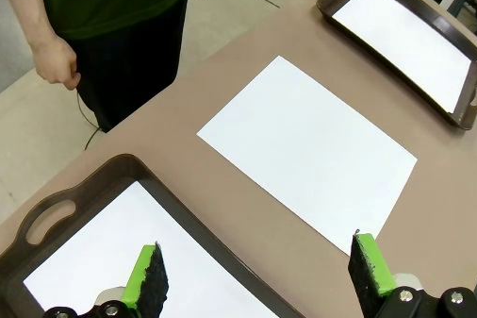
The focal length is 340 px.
(1) In three-dimensional space, how far apart are the paper at x=303, y=145 and the dark brown tray at x=467, y=110, in cm? Roughly is fine.
Solution: 39 cm
(2) Report the longest visible dimension of the paper at x=303, y=145. Use cm. Roughly is fine.
Solution: 30 cm
